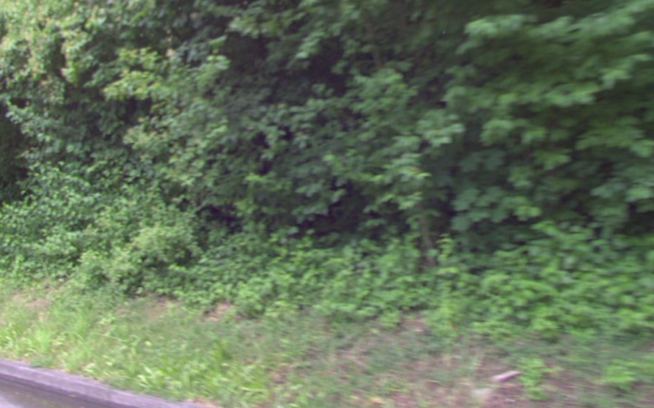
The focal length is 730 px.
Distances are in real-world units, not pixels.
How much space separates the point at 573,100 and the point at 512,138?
59 centimetres

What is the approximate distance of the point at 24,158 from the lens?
34.8ft

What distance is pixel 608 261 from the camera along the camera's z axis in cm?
542

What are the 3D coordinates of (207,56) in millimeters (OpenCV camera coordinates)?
(-1082, -1292, 6522)

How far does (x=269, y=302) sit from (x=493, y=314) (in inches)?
77.6

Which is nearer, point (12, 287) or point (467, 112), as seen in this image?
point (467, 112)

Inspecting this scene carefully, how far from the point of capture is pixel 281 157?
779cm

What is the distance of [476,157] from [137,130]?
3.99 m

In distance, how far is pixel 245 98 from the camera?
678 cm

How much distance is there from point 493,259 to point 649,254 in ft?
3.48

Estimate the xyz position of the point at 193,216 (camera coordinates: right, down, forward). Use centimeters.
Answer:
(-147, 14, 797)

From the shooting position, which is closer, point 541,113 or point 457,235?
point 541,113

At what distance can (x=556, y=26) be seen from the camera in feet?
15.7

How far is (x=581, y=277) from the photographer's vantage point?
5.36 meters

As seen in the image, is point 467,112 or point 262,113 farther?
point 262,113

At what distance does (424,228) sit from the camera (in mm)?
7079

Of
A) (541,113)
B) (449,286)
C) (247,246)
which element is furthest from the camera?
(247,246)

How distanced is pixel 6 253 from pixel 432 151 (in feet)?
20.7

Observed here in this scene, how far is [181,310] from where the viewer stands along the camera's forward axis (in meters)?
6.92

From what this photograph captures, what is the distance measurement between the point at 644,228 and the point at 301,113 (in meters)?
2.84

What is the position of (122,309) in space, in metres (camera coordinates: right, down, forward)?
(-2.15, 1.08, 7.51)

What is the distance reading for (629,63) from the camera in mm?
4711

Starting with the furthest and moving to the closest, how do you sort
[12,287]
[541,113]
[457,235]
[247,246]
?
[12,287], [247,246], [457,235], [541,113]
